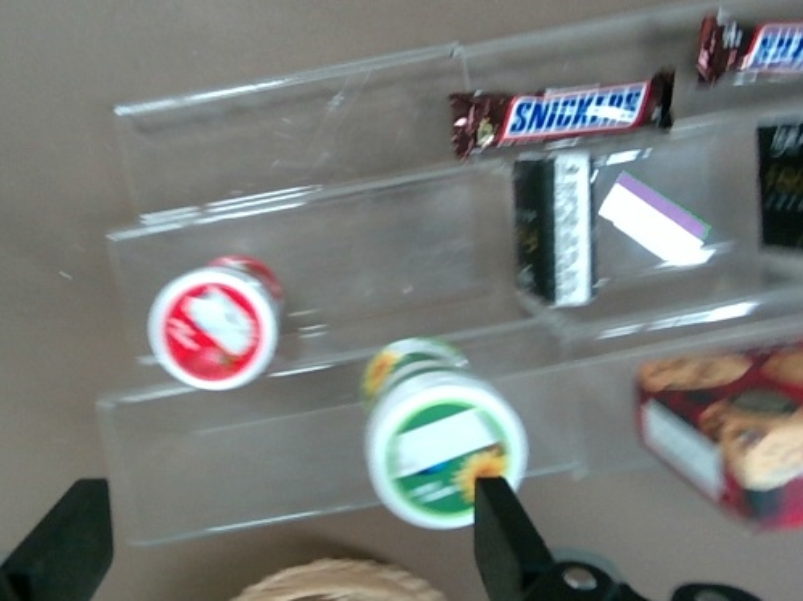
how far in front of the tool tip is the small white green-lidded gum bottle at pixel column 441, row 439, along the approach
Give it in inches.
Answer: Approximately 2.7 inches
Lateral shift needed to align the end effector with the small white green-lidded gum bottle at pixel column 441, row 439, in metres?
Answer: Right 0.048 metres
